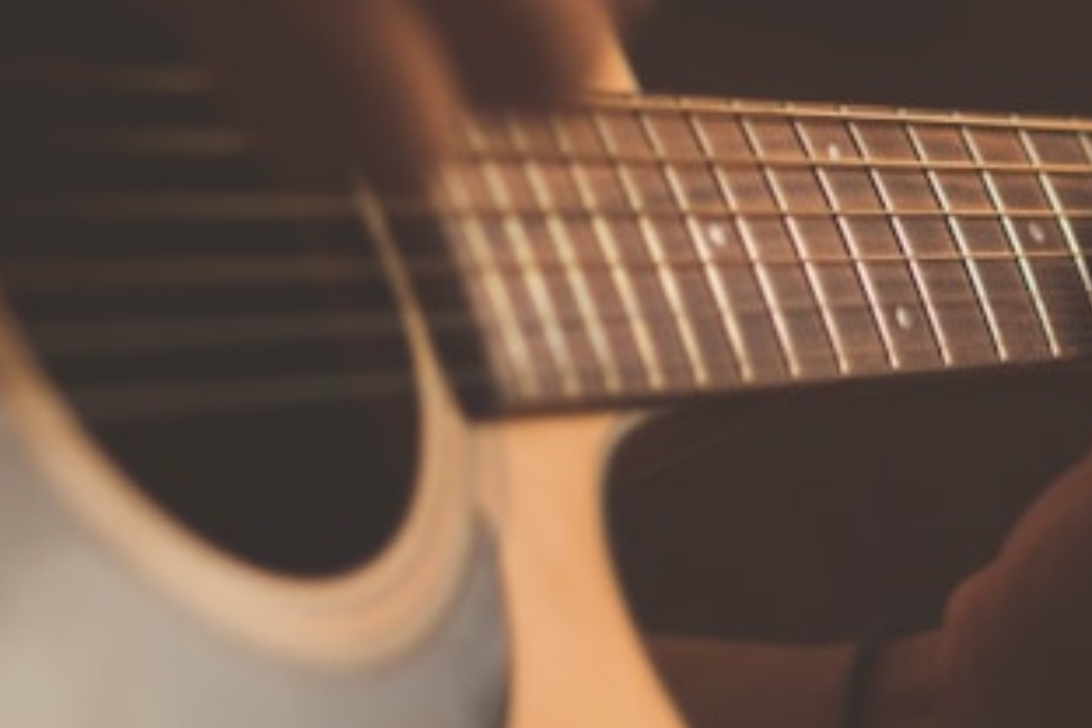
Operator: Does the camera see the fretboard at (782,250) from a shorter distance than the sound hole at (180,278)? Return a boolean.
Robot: False
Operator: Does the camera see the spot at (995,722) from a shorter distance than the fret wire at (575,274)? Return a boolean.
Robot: False
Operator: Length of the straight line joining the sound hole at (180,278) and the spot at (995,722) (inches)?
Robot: Approximately 12.3 inches
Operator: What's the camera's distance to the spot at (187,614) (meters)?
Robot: Approximately 0.490 meters
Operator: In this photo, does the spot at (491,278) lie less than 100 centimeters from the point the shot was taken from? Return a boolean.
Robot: True
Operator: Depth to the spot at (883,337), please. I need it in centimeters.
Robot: Approximately 63.2 centimeters
